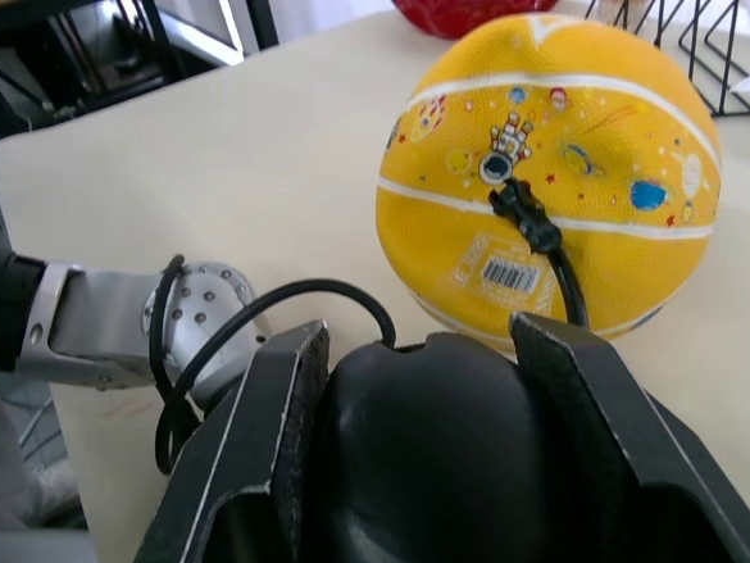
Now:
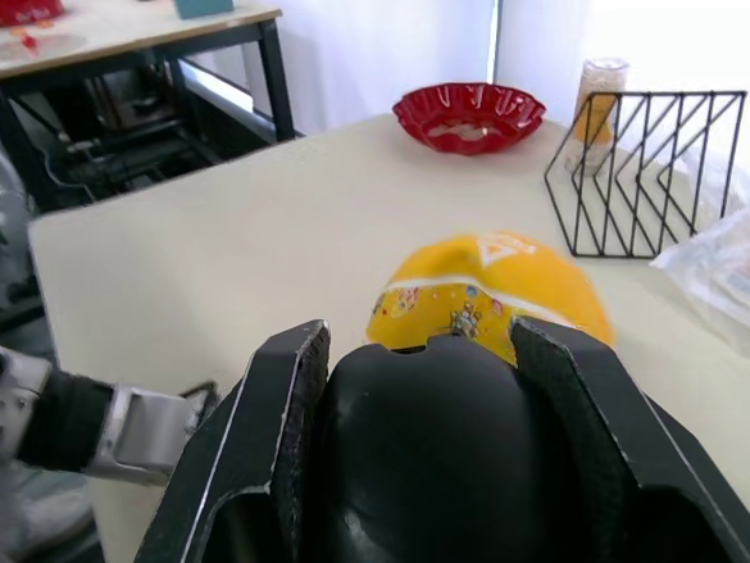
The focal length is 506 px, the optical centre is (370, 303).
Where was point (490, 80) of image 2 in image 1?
out of view
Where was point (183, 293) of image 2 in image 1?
[165, 200]
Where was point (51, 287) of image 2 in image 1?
[16, 210]
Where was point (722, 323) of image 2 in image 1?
out of view
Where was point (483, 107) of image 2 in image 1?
out of view
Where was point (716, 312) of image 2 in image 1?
out of view
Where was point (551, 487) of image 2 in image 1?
on the gripper
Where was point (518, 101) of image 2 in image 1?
out of view
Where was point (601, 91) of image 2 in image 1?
out of view
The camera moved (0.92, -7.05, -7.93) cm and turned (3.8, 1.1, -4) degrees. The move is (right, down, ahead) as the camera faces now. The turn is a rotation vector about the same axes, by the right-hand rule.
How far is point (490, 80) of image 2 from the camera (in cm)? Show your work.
In image 1: out of view, so can't triangulate
Depth by eye ≈ 99.7 cm
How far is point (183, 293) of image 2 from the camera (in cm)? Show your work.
In image 1: (165, 200)
Lens distortion: small
Corrected for the turn = (165, 200) rotated by (-3.8, -1.1, 4) degrees = (163, 220)
Disparity in y = 220 - 293 = -73 px
Pixels from centre = 220 - 303 = -83 px
Depth = (focal length · move down - pixels from centre · move ahead) / disparity = (506 · (-7.05) - (-83) · (-7.93)) / (-73) = (-3567.3 - 658.19) / (-73) = -4225.49 / (-73) = 57.9 cm
